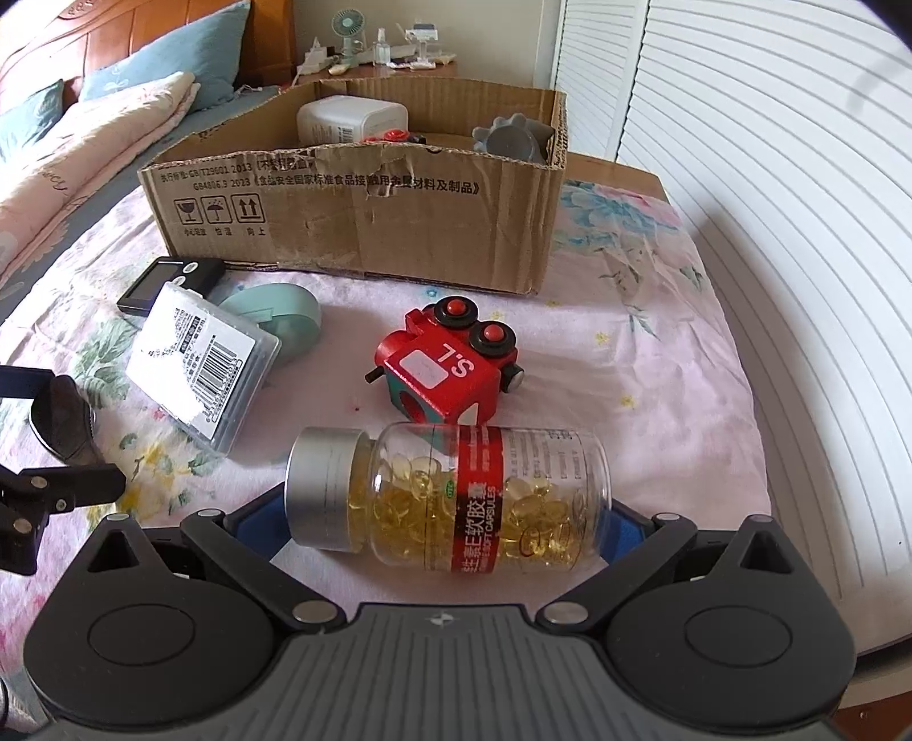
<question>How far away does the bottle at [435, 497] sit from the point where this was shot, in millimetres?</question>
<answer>110 millimetres</answer>
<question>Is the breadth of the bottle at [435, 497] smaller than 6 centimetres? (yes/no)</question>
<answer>Yes</answer>
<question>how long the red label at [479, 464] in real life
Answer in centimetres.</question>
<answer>4.3 centimetres</answer>
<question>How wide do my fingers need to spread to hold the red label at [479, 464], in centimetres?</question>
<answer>1.2 centimetres</answer>
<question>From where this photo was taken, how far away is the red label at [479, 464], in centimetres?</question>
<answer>11.2 centimetres</answer>
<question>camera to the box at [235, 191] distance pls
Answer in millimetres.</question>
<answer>196 millimetres</answer>
